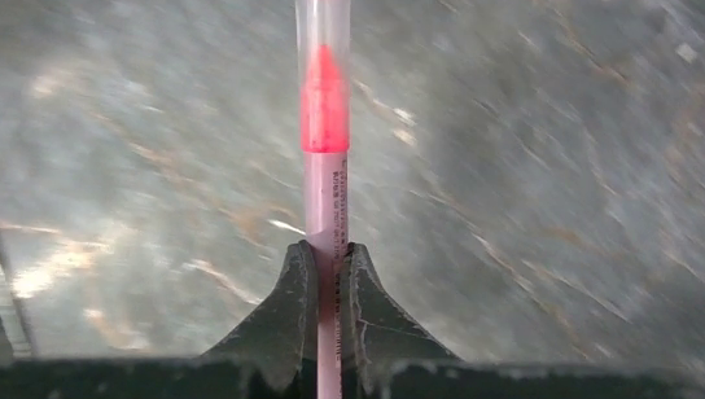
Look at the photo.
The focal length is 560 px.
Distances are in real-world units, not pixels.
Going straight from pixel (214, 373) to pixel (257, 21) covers 20 centimeters.
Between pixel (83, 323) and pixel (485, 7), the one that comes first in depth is pixel (485, 7).
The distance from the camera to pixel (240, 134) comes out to 22 centimeters.
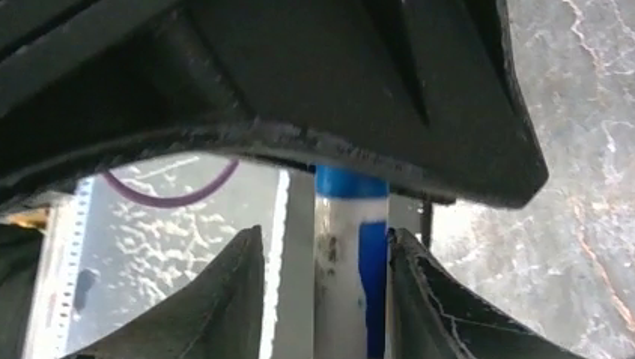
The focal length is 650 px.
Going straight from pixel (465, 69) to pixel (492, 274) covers 20 centimeters.
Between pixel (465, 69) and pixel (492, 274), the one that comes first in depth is pixel (465, 69).
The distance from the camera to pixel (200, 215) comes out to 52 centimeters.
